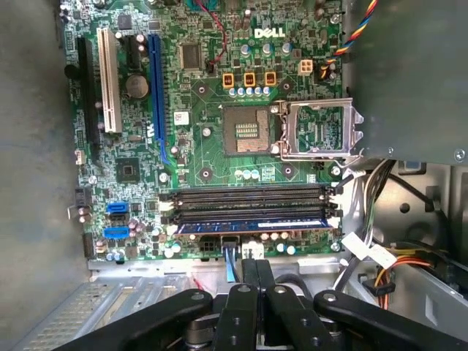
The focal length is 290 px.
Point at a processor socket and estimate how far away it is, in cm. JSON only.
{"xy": [248, 133], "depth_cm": 26.2}
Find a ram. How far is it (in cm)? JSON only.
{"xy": [252, 226], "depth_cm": 25.3}
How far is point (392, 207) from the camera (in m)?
0.278
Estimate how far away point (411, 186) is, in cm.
27.2
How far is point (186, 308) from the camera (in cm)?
10.1
